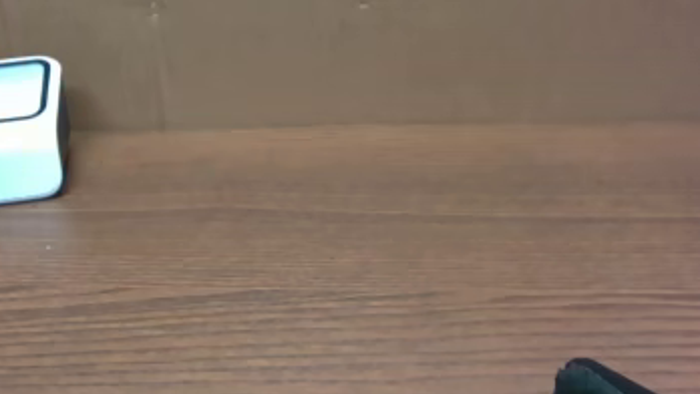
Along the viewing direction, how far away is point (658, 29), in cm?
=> 59.3
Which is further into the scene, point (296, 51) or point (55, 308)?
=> point (296, 51)
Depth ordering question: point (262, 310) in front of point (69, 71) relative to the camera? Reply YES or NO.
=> YES.
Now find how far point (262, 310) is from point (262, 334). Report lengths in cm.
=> 2.2
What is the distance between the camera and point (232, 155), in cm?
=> 57.6
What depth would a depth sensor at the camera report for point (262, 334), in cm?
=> 37.6
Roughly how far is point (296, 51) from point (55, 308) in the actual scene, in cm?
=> 32.0
